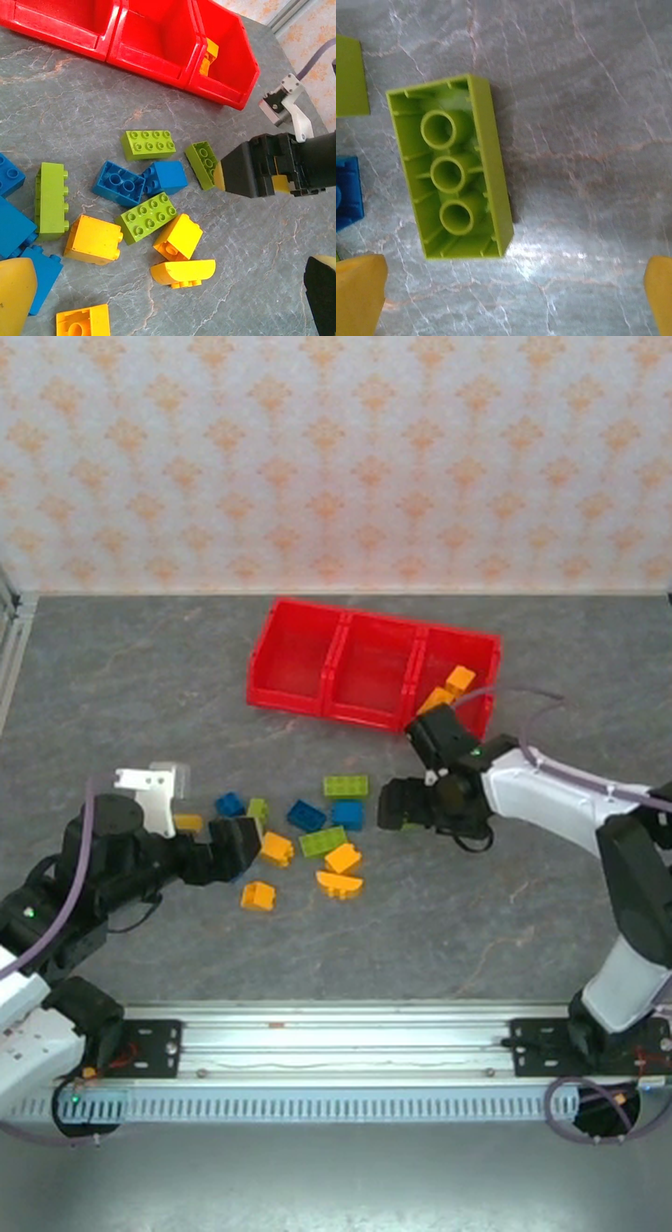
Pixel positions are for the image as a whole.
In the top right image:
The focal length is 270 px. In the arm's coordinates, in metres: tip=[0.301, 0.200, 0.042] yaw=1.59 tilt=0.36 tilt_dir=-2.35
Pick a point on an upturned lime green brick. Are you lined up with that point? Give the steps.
Upturned lime green brick: pixel (451, 168)
Spot straight below the gripper: (532, 236)
Offset right in the image ≈ -0.027 m
Offset up in the image ≈ 0.032 m
Image right, in the arm's axes = (cos(yaw), sin(yaw)) = (cos(1.59), sin(1.59)) = (-0.019, 1.000)
Image up, in the arm's axes = (-sin(yaw), cos(yaw)) = (-1.000, -0.019)
Move = offset right × image right + offset up × image up = -0.027 × (-0.019, 1.000) + 0.032 × (-1.000, -0.019) = (-0.031, -0.028) m
Target = tip + move = (0.301, 0.200) + (-0.031, -0.028) = (0.270, 0.172) m
Length of the move = √((-0.031)² + (-0.028)²) = 0.042 m
Lined up (within 0.02 m)? 0.042 ≥ 0.02, so no
